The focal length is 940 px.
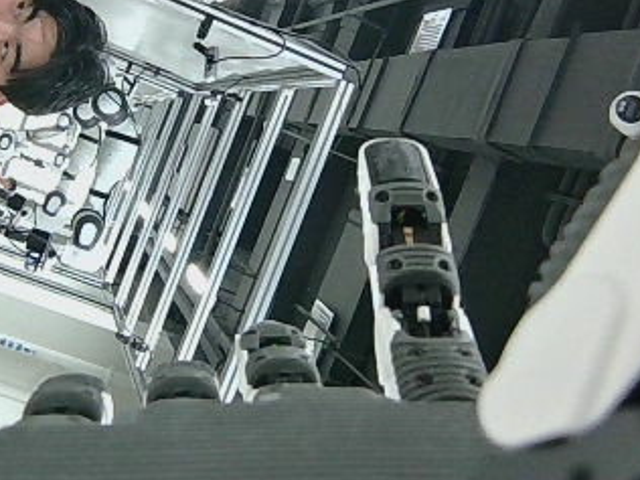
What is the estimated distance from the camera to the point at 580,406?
0.11 metres

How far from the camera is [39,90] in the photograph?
1278 millimetres

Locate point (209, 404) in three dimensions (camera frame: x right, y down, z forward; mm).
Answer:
(-16, 24, 140)

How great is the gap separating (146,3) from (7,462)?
7.414 ft

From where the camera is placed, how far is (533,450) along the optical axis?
4.14 inches

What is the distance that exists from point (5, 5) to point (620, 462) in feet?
4.04

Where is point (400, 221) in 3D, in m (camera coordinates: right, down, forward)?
(0.023, -0.005, 0.276)

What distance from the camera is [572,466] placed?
0.333 feet

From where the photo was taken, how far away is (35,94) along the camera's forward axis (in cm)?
128.1

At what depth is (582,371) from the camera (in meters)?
0.11

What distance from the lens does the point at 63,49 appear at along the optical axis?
4.084ft

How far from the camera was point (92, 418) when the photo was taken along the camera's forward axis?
0.566ft

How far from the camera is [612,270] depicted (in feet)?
0.38

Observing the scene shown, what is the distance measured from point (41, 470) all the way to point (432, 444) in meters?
0.05

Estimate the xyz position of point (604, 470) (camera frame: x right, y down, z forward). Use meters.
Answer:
(0.028, 0.023, 0.099)

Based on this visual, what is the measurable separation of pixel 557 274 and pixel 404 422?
29 mm
